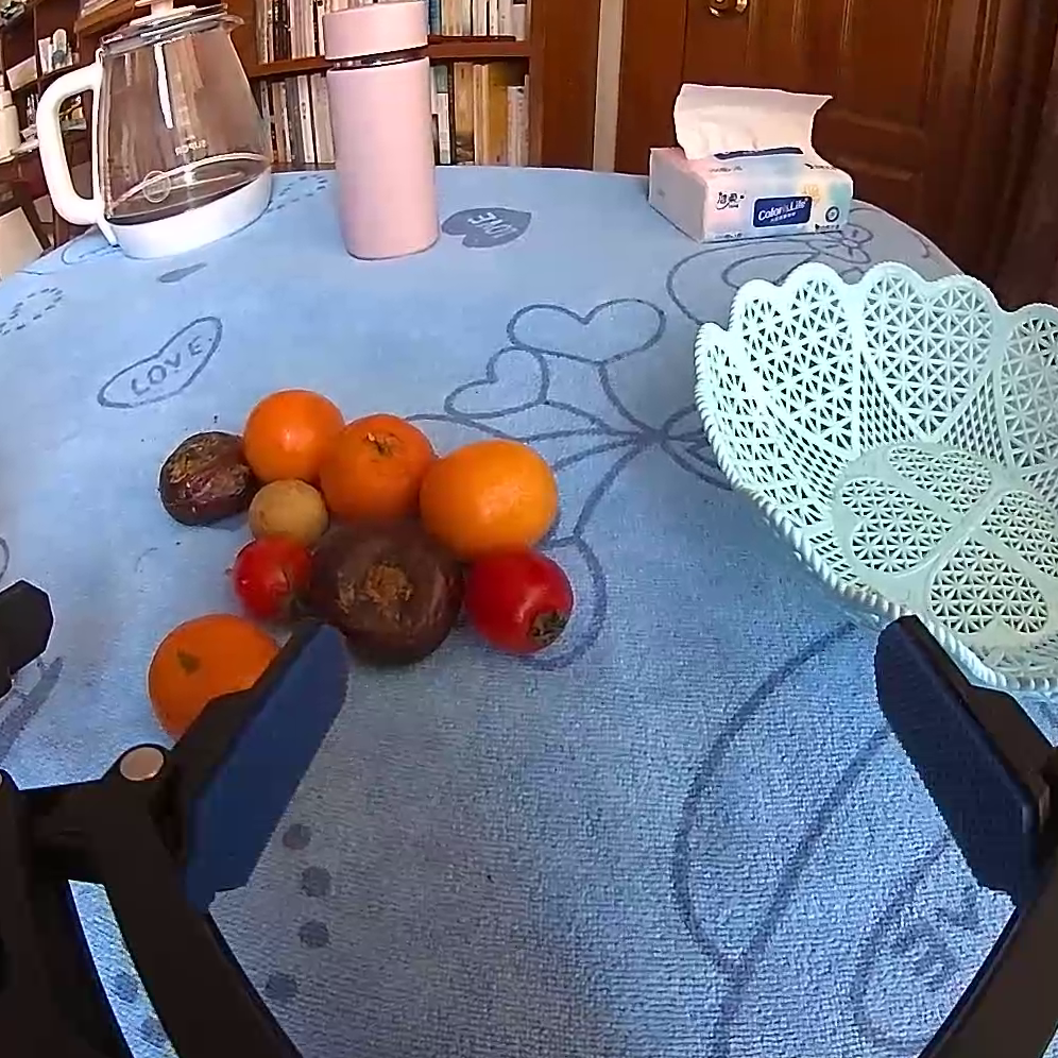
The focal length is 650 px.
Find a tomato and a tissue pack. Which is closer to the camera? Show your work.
Tomato: pixel (519, 596), depth ≈ 16.5 cm
Tissue pack: pixel (745, 173), depth ≈ 40.6 cm
Depths: 16.5 < 40.6
Closer to the camera: tomato
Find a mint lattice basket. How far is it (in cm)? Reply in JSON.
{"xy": [974, 466], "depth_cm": 24.1}
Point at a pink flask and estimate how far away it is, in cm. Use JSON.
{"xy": [378, 45], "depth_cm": 30.7}
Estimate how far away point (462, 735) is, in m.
0.15
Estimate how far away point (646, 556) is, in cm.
20.4
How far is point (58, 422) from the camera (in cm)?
24.0
